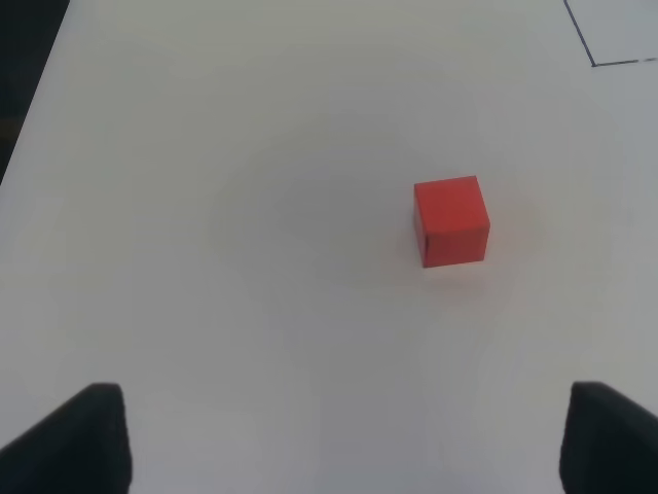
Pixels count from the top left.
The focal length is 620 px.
To pick up the red block near (450, 218), how wide is it across (centimetres)? Roughly is fine. Answer in a sentence.
Answer:
The real width of the red block near (450, 218) is roughly 4 cm.
How far off is the red block near (450, 218) from whoever took this picture (centimetres)? Roughly is fine. Answer in a sentence.
Answer:
By my estimate, the red block near (450, 218) is 38 cm from the camera.
